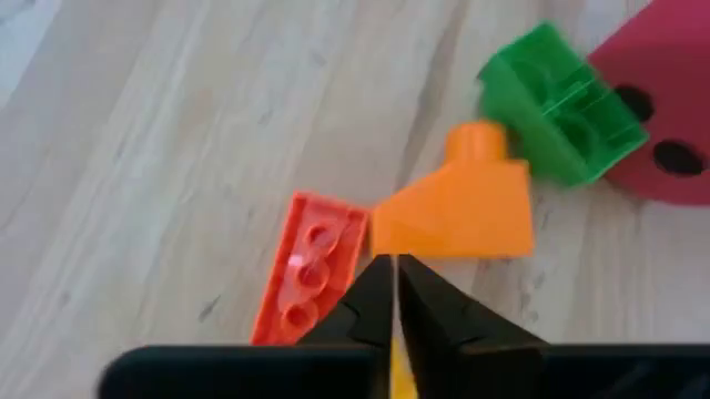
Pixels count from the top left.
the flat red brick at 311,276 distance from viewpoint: 145 millimeters
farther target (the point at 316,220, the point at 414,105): The point at 414,105
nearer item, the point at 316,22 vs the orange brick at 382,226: The orange brick at 382,226
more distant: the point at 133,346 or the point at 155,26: The point at 155,26
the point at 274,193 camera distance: 163 millimeters
